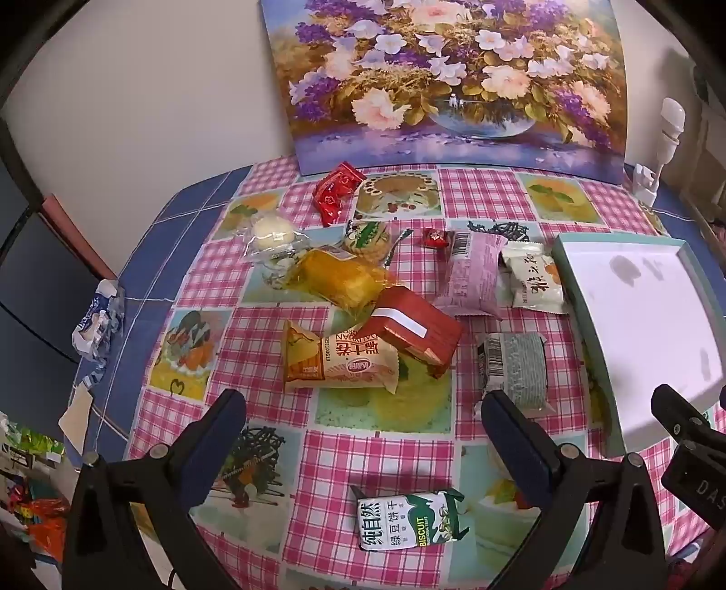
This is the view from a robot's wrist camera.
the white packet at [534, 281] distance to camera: 22.3 cm
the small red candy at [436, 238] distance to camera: 27.7 cm
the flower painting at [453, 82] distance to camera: 28.3 cm
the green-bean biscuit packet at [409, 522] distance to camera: 14.0 cm
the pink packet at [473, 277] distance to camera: 22.3 cm
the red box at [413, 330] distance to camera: 20.4 cm
